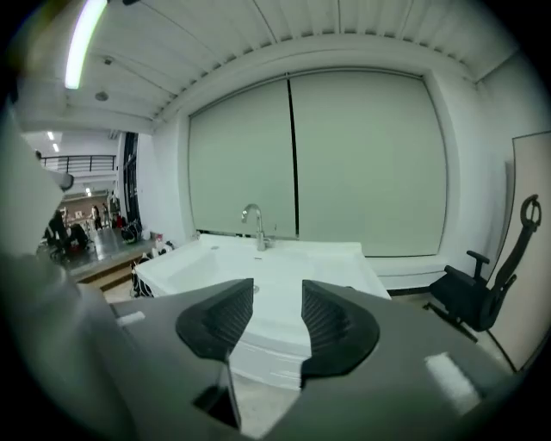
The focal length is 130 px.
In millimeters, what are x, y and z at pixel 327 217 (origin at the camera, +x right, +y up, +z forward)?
(502, 1, 1247)

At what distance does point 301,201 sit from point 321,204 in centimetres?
20.2

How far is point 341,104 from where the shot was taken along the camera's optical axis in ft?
3.222

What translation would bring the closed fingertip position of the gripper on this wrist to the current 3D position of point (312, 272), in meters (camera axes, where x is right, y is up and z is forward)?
(0.147, -0.164, 0.373)

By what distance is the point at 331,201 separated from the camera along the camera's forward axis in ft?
3.960

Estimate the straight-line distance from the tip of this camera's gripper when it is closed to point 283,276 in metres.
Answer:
0.399

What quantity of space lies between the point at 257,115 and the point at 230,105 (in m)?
0.519

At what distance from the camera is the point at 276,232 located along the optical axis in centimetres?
146.6

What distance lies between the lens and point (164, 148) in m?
1.703

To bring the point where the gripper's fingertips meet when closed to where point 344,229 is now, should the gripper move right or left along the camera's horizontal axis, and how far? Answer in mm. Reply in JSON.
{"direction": "right", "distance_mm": 683}

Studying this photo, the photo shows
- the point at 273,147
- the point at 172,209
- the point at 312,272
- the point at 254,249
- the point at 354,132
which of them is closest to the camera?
the point at 312,272

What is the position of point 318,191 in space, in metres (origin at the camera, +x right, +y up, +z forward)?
(0.410, 0.256, 1.230)

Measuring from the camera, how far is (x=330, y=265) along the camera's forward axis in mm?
519

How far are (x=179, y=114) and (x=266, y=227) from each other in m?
2.350

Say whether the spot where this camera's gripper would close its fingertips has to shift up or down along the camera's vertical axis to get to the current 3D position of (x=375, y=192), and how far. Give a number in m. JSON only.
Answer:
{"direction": "up", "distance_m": 0.292}

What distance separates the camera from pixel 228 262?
602 mm

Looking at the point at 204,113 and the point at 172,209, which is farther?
the point at 172,209

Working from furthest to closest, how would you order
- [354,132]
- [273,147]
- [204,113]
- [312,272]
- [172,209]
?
[172,209]
[204,113]
[273,147]
[354,132]
[312,272]

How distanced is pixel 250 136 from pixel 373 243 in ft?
5.864

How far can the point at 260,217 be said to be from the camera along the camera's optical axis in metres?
0.630

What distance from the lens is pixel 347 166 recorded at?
1.096m

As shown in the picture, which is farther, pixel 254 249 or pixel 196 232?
pixel 196 232

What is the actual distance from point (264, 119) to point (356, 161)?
42.82 inches

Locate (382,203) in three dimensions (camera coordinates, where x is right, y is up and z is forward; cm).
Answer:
(101.1, 13.4, 104.1)

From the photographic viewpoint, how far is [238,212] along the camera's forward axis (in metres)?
1.588

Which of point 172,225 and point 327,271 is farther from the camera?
point 172,225

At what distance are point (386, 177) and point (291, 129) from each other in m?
1.055
